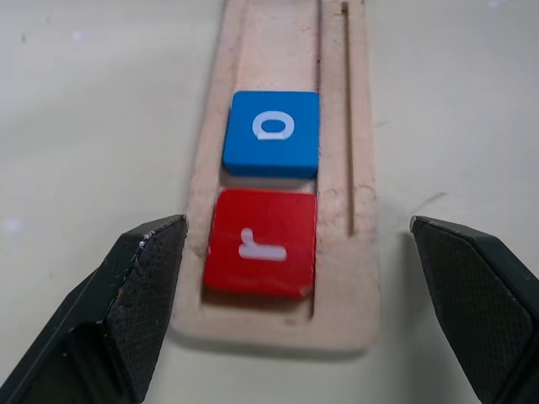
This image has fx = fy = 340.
Input: To slide the wooden tray located at 354,279 away from the centre of the photo, which side of it should I push, right or left? Format: JSON
Output: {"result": "left"}
Input: Reading the photo as a north-up map, which of the red letter block located at 262,242 or the blue block located at 271,134 would you reach first when walking in from its southern edge? Format: JSON
Output: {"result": "the red letter block"}
